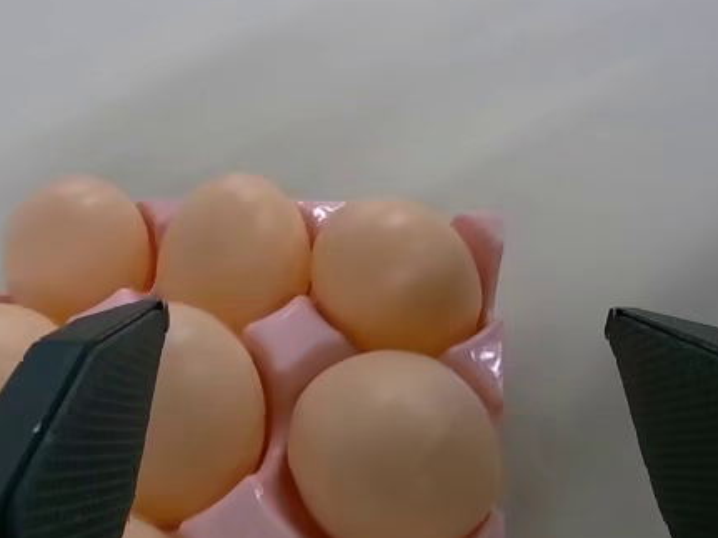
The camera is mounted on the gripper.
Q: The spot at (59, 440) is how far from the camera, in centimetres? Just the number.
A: 6.3
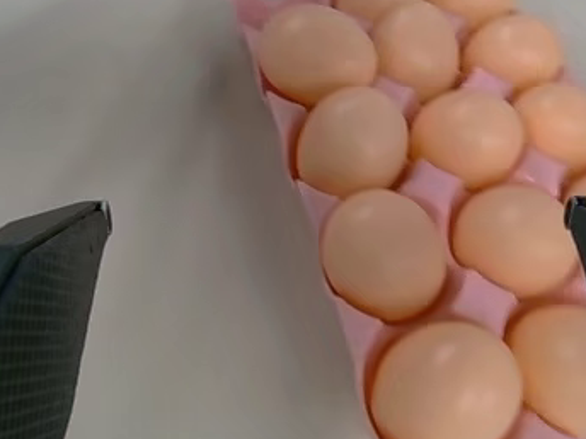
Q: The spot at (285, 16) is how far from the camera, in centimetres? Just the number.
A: 26.6
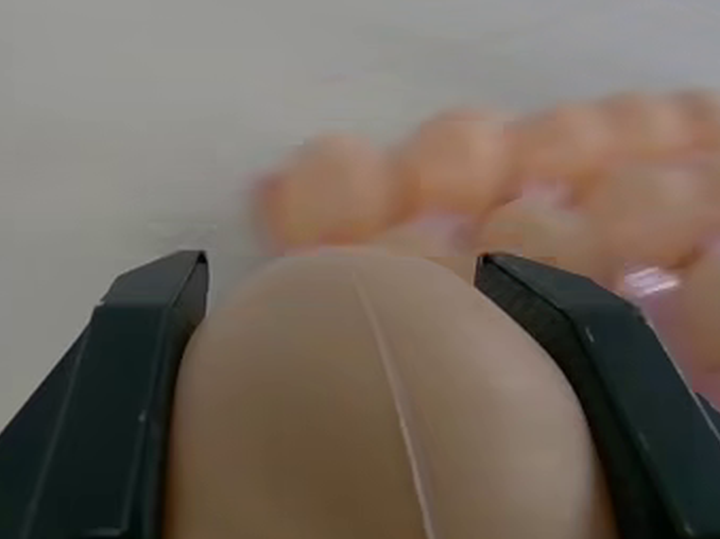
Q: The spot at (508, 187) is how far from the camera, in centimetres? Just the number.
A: 27.9
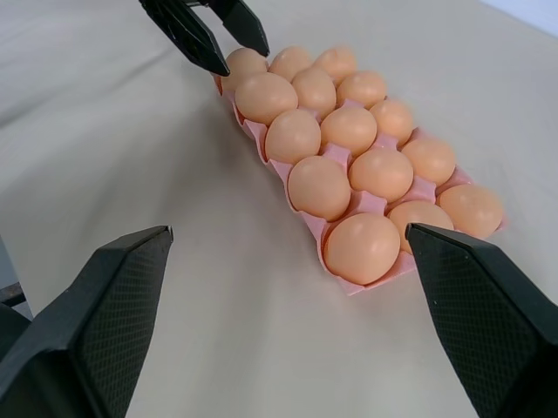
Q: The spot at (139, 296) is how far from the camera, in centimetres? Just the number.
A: 7.6
